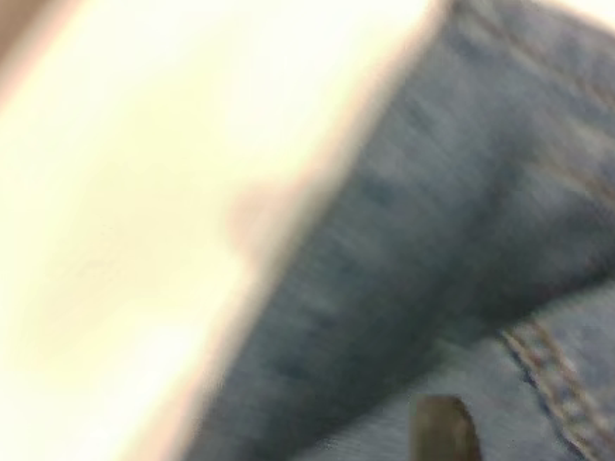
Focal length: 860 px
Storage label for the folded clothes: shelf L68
[request] Please give distance of the spot at column 220, row 399 from the spot at column 541, row 245. [millimetres] Roughly is fine.
[reply] 119 mm
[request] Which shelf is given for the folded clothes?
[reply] Shelf L68
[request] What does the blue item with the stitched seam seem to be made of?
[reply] It seems to be made of denim.
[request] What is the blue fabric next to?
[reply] The blue fabric is next to a bright, pale cream-coloured area on its left.
[request] Quick one: depth of the spot at column 345, row 160? [millimetres] Roughly is fine.
[reply] 296 mm
[request] Distance from camera to the spot at column 49, row 387: does it exceed 200 mm? (yes/no)
[reply] yes
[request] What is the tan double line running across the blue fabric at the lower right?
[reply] A stitched seam
